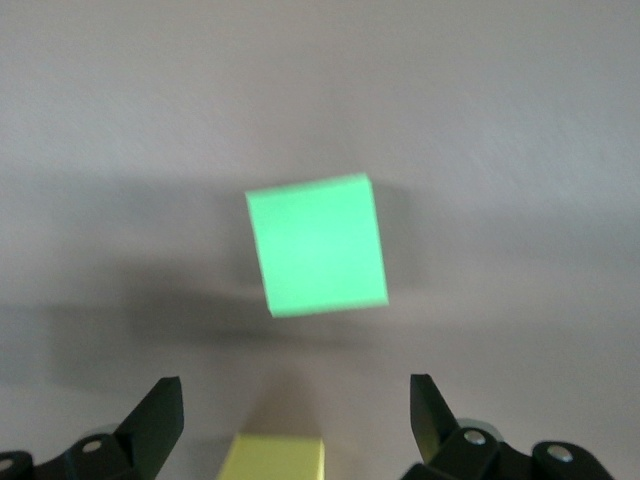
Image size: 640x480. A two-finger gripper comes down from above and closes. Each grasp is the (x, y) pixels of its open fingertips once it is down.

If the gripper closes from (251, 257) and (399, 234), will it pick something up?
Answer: Yes

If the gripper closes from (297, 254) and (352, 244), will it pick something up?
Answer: No

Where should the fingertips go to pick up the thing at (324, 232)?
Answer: [[252, 251], [395, 229]]

